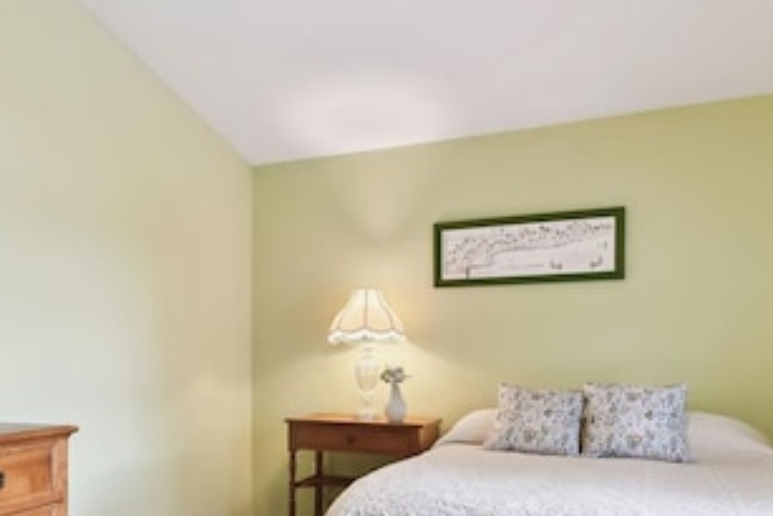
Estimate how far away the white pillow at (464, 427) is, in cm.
330.9
